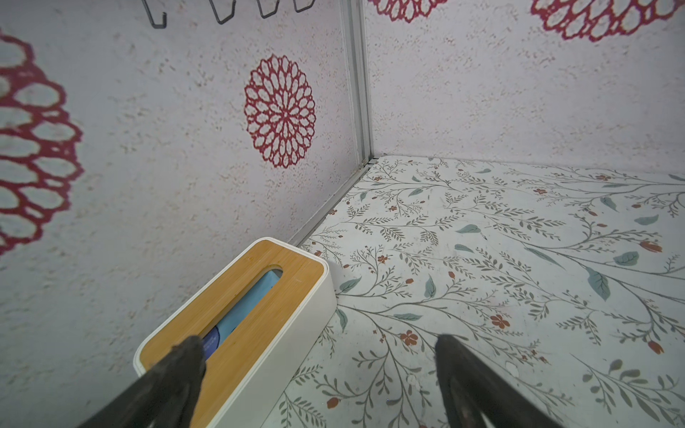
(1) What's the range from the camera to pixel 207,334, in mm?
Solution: 236 mm.
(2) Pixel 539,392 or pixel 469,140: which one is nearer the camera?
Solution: Pixel 539,392.
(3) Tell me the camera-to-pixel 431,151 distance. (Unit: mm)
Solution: 564 mm.
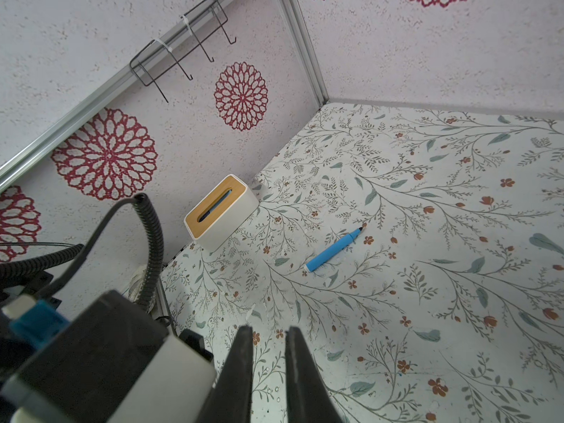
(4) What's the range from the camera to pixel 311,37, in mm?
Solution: 686 mm.
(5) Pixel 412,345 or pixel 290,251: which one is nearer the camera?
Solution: Pixel 412,345.
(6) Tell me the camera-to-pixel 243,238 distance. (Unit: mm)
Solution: 566 mm.
